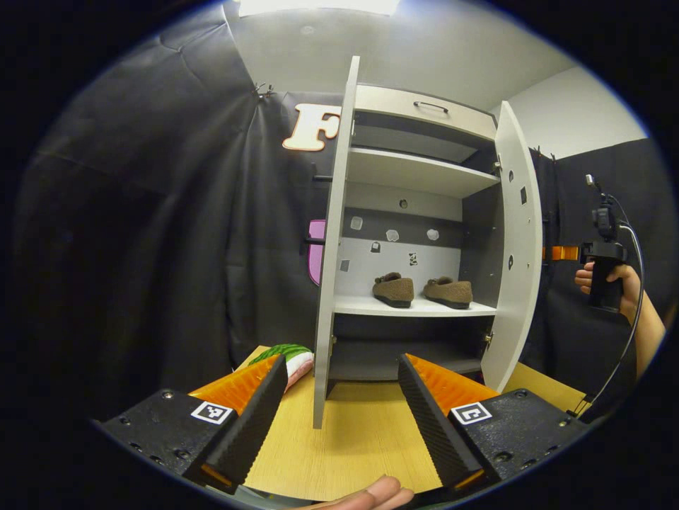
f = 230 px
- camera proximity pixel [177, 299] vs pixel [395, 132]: Pixel [177, 299]
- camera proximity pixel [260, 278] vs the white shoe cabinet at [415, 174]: The white shoe cabinet at [415, 174]
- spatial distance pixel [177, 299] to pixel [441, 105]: 41 in
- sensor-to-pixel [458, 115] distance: 20 in
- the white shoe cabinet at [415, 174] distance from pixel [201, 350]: 37 in
